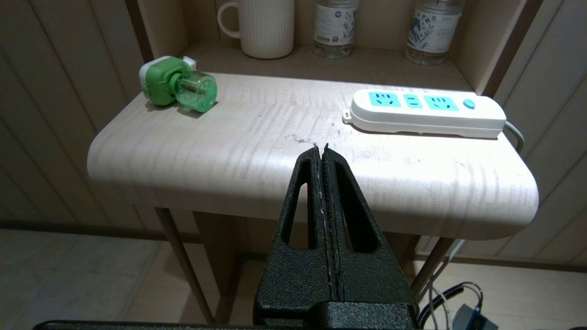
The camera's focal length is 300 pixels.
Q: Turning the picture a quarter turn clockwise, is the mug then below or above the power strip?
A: above
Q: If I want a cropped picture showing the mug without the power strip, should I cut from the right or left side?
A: right
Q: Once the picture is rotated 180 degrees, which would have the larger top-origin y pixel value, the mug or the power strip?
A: the mug
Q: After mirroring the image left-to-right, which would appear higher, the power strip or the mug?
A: the mug
